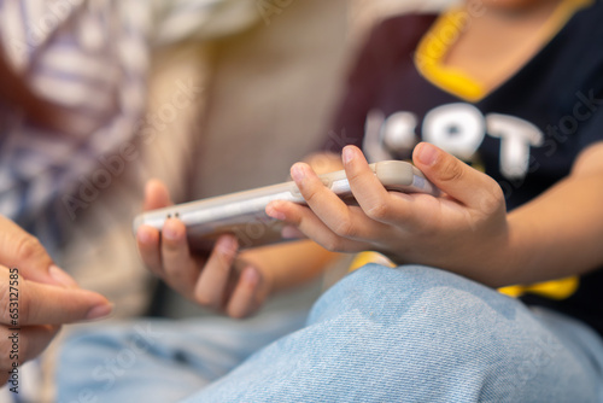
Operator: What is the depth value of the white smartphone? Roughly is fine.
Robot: Approx. 15 inches.
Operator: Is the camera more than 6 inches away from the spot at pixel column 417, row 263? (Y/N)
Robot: Y.
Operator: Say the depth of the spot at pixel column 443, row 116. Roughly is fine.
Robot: Approx. 20 inches.
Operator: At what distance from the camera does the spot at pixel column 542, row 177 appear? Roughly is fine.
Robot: Approx. 20 inches.
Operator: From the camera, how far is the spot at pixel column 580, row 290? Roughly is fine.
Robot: Approx. 19 inches.
